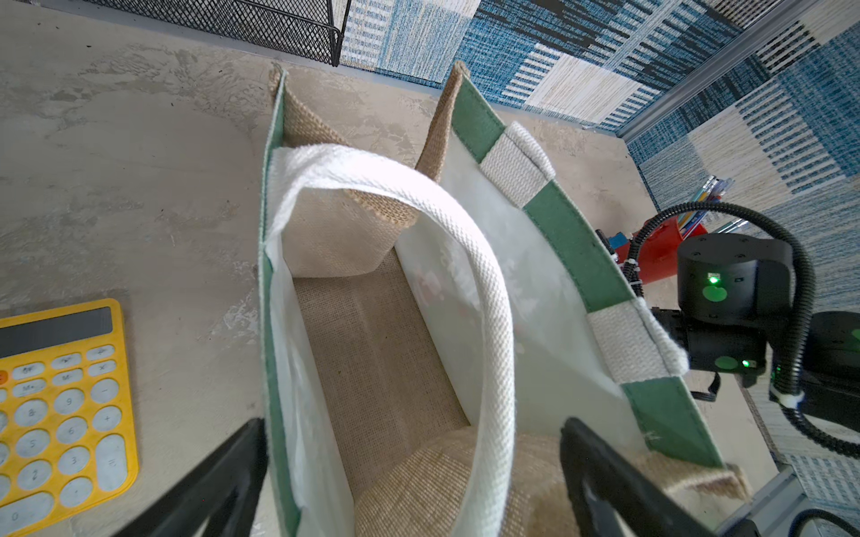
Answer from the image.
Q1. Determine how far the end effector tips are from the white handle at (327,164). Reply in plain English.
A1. Measured from the fingertips, the white handle at (327,164) is 3.6 inches away.

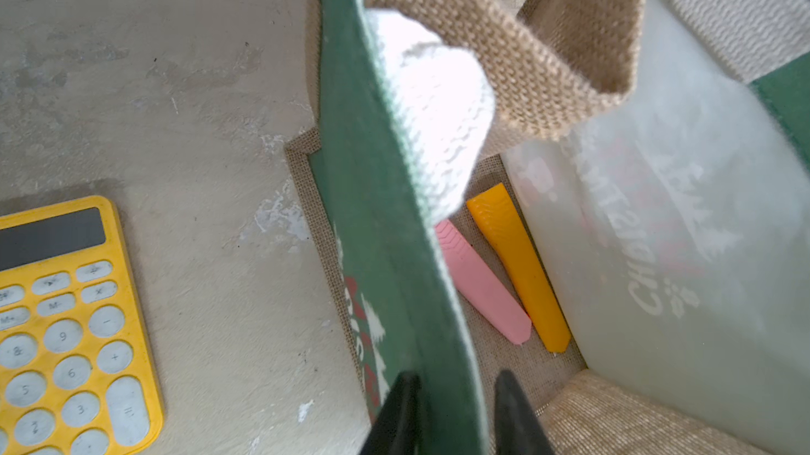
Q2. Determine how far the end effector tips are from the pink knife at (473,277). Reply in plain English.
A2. Measured from the fingertips, the pink knife at (473,277) is 7.5 inches away.

